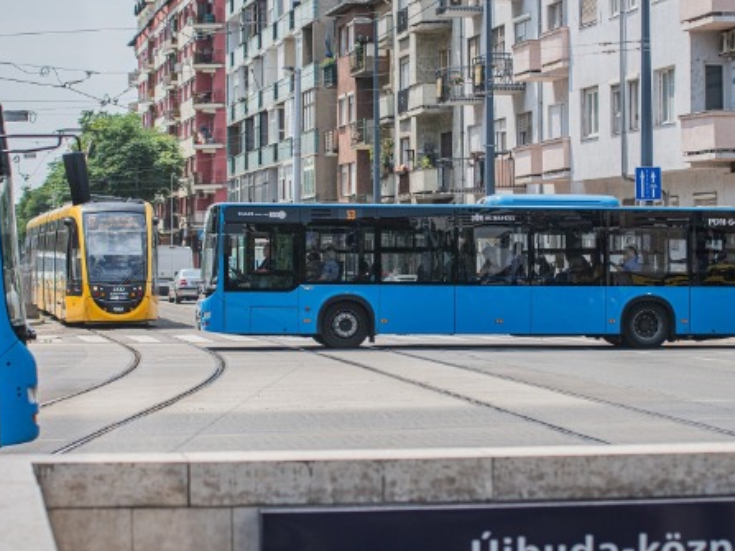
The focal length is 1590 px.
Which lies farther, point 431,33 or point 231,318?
point 431,33

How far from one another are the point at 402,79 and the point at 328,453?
57.6m

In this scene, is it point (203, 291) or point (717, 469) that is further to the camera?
point (203, 291)

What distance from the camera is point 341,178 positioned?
240 feet

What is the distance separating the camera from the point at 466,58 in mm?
57008

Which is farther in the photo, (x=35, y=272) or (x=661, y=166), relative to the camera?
(x=35, y=272)

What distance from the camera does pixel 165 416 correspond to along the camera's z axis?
16.9m

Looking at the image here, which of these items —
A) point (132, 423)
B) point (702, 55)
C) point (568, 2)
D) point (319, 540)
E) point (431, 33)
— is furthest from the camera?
point (431, 33)

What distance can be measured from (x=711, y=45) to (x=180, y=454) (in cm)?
3510

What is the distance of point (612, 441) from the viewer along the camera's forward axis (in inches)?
555

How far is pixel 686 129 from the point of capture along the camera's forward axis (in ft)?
129

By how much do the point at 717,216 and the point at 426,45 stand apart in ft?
104

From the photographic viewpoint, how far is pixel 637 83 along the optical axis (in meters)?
43.3

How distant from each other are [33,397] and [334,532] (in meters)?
6.17

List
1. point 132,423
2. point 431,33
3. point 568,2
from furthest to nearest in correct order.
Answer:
point 431,33, point 568,2, point 132,423

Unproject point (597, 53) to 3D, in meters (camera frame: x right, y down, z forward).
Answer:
(6.57, -6.34, 45.56)

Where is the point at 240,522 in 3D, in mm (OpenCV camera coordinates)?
(-523, 1019, 6531)

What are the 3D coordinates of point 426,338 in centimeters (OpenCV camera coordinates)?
(140, 148, 3768)

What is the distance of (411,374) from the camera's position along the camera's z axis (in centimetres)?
2318

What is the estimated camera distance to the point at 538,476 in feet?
21.8

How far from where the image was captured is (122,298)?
41.6 metres

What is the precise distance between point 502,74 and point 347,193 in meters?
20.3

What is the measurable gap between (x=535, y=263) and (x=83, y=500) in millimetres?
24105
